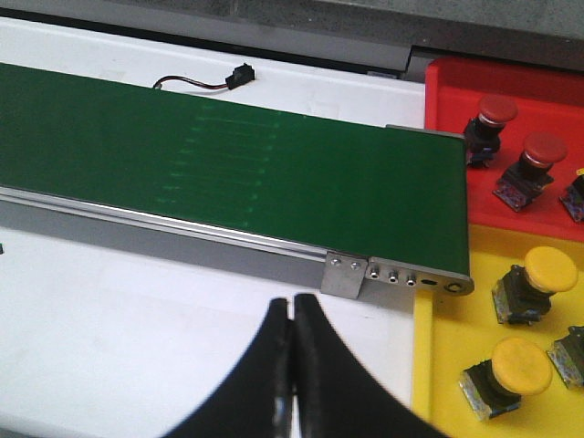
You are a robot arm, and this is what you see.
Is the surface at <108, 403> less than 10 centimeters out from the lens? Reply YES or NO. NO
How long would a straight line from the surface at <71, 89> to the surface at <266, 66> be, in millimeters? Straight line: 248 millimeters.
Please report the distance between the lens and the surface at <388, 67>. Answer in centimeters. Roughly 59.4 centimeters from the viewpoint.
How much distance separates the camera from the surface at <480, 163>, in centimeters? 49.6 centimeters from the camera.
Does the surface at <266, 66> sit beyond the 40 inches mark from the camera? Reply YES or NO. NO
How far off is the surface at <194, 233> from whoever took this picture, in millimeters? Around 369 millimeters.
